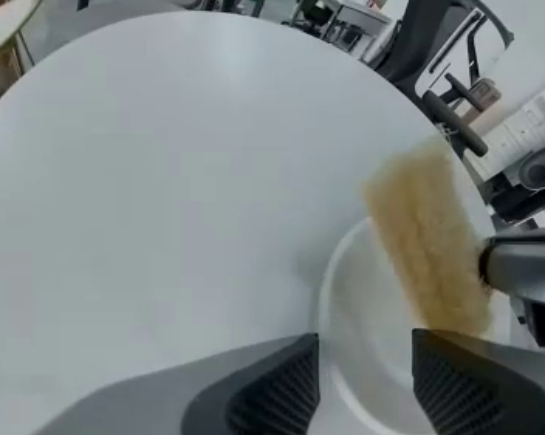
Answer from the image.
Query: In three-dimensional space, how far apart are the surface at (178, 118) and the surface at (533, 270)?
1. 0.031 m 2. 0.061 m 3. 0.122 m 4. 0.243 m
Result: 4
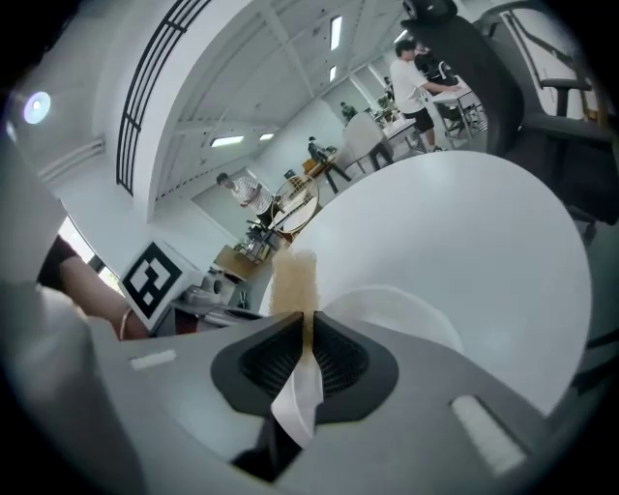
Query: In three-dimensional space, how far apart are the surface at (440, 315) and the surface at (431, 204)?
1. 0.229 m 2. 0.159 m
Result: 2
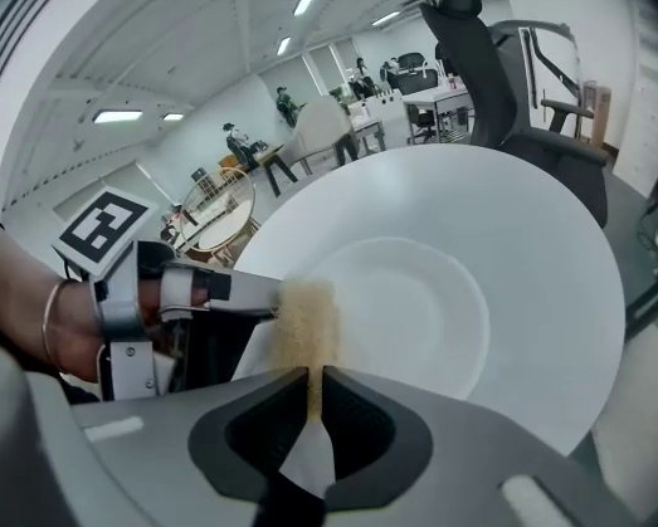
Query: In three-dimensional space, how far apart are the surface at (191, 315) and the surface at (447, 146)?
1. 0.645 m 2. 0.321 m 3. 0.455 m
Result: 3
